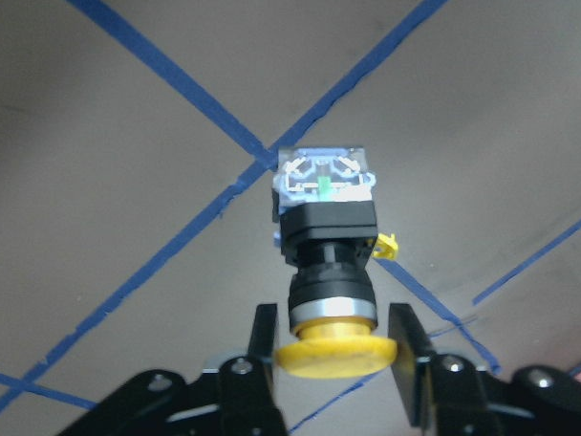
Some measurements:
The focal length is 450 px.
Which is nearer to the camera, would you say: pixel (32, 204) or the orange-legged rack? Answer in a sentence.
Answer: This image doesn't seem to have an orange-legged rack in it.
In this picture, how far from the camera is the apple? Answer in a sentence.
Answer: I don't see the apple anywhere in the frame.
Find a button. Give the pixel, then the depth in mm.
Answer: (332, 241), 141 millimeters
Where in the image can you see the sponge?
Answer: I can't answer that: there isn't a sponge in the photo.
